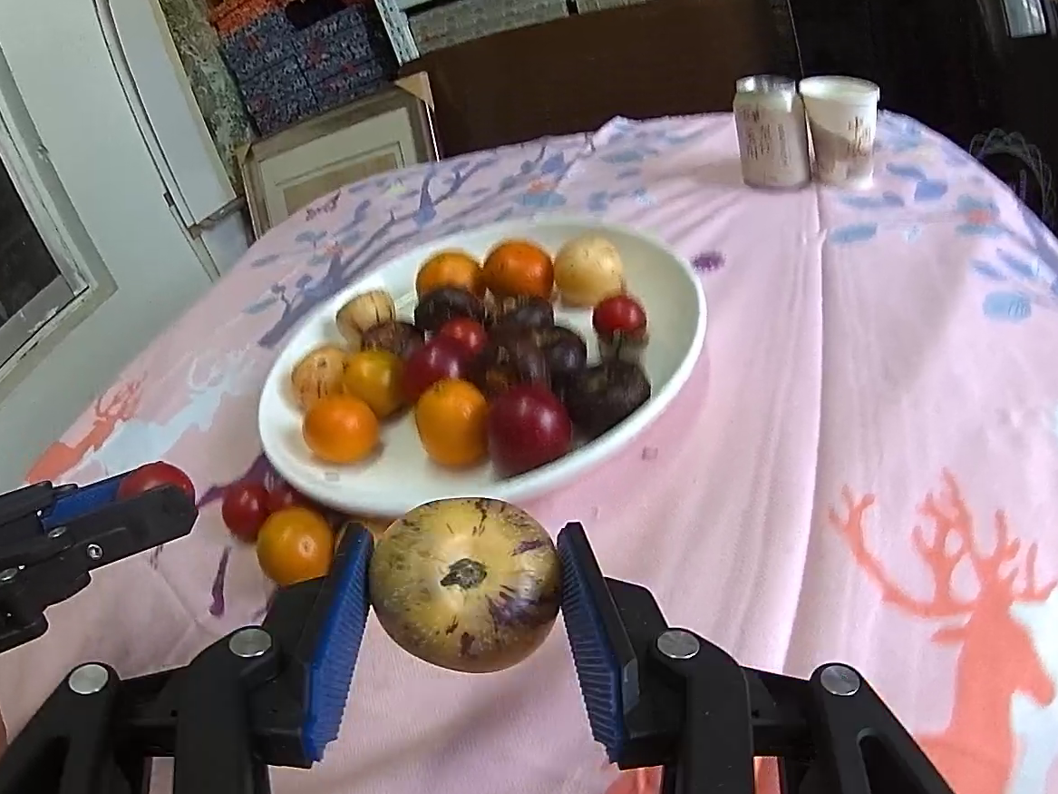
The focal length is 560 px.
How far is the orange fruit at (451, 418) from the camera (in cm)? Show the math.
True span ≈ 4.0 cm
Endpoints: (451, 378), (451, 466)
Span in the image = 466 - 378 = 88 px
Distance from the camera = focal length * true span / span in the image = 560 * 4.0 / 88 = 25.5 cm
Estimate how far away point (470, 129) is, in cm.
125.3
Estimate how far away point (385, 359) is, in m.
0.30
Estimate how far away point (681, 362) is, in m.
0.23
